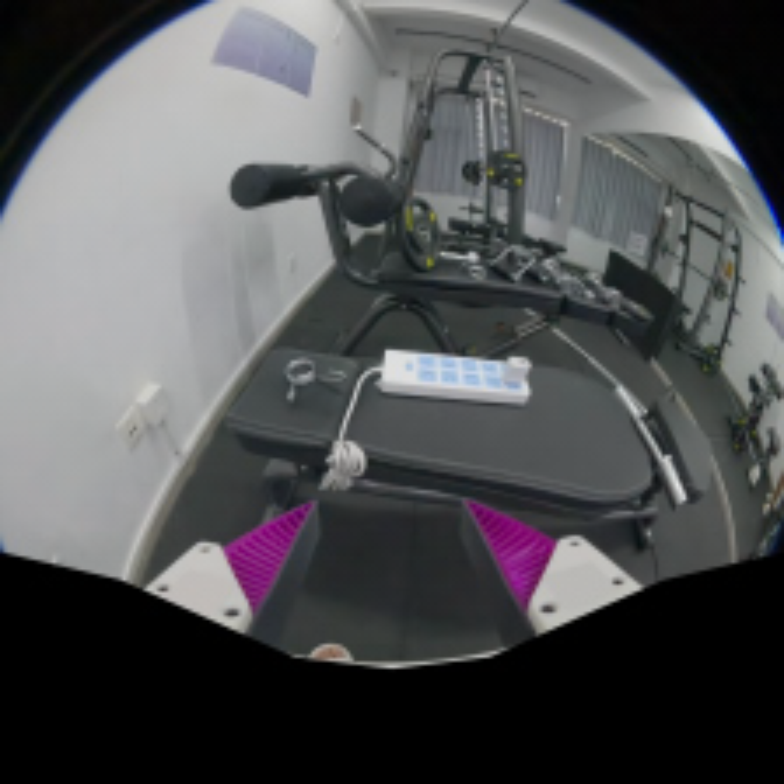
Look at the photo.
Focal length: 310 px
**Question:** Looking at this photo, what's the depth of the white power strip at (449,372)?
**Answer:** 23.5 inches

**Question:** Length of the straight line joining the socket plate at (141,421) and the white power strip at (449,372)?
**Answer:** 32.6 inches

**Question:** What is the longest measurement of the white power strip at (449,372)?
**Answer:** 11.3 inches

**Question:** Out of the socket plate at (141,421) and the weight machine at (509,169), which is closer in?
**Answer:** the socket plate

